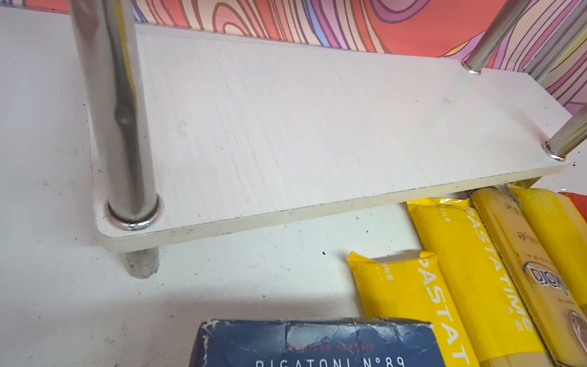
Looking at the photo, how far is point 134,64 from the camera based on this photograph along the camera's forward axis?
0.131 meters

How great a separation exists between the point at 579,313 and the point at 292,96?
1.091 ft

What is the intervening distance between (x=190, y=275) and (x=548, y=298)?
1.041 ft

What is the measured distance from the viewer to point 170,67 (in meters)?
0.286

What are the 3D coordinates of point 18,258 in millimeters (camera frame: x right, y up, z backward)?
(-186, -48, -217)

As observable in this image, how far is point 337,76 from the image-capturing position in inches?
14.08

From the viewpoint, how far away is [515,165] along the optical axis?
350mm

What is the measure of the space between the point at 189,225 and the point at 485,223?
30.8 cm

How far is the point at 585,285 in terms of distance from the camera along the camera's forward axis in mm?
330

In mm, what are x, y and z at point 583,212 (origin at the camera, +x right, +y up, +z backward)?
(375, -36, -417)

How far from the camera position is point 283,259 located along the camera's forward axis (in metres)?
0.274

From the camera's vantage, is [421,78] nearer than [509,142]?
No

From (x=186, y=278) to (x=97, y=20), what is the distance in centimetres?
17.3

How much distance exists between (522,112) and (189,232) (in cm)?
46.1

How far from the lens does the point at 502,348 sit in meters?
0.250

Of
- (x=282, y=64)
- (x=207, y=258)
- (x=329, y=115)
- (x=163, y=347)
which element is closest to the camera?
(x=163, y=347)

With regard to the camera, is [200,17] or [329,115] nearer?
[329,115]

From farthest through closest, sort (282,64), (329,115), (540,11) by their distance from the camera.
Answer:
(540,11), (282,64), (329,115)

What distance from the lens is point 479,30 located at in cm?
67.3

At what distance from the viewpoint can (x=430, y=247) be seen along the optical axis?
1.031 feet

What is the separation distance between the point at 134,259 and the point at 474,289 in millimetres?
276

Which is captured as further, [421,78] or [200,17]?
[200,17]

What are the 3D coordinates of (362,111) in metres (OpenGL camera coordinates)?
(0.069, 0.065, -0.330)
